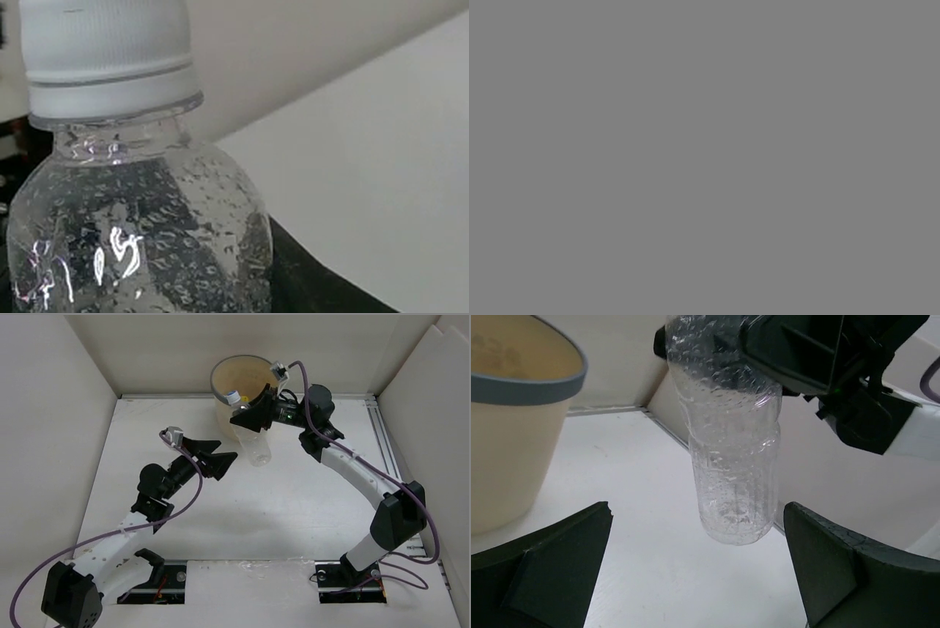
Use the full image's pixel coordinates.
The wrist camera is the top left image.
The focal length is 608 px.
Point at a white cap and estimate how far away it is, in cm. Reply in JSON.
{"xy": [104, 46], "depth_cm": 9.8}
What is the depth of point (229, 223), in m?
0.106
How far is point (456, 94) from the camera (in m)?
0.627
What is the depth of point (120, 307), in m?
0.094
